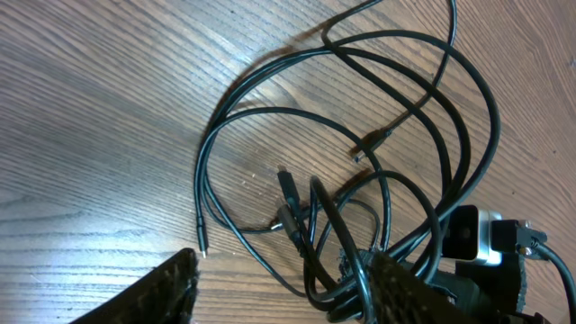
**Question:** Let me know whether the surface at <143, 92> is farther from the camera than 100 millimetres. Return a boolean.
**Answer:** true

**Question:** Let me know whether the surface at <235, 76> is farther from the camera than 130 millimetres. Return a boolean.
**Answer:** true

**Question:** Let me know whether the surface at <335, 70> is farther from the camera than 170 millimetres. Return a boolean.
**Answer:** true

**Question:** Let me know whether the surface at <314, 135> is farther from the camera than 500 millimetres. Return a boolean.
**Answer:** false

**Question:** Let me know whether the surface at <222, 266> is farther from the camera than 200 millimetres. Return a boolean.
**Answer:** true

